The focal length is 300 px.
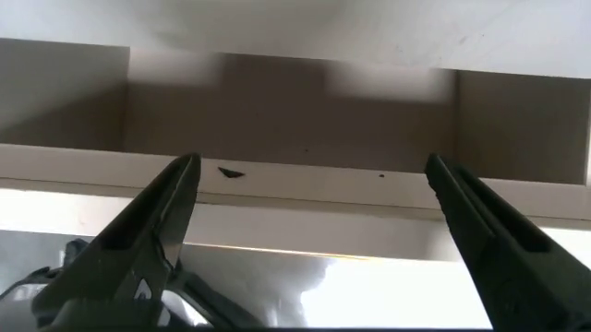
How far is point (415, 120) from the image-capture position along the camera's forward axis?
311 millimetres

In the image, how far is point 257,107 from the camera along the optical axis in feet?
1.00

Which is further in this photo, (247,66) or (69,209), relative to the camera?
(247,66)

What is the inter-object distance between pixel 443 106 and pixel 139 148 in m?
0.31

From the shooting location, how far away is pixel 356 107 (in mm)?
311

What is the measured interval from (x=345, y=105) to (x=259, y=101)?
89mm

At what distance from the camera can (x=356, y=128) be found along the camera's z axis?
31.1cm

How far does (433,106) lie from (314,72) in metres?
0.13

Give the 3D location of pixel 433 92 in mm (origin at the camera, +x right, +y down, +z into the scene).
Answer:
(143, -75, 311)

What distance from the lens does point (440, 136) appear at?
0.31m

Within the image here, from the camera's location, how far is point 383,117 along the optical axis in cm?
31.1

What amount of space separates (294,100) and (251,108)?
0.04 m

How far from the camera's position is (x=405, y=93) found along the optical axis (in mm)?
312

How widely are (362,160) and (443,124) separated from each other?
0.301 feet

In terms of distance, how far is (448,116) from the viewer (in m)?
0.31

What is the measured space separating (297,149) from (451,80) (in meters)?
0.17

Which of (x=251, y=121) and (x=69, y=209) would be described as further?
(x=251, y=121)

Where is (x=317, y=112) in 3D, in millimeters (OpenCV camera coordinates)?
(23, -54, 311)

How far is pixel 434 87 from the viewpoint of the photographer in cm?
31.2

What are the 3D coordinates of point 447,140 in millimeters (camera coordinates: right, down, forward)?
(155, -25, 307)
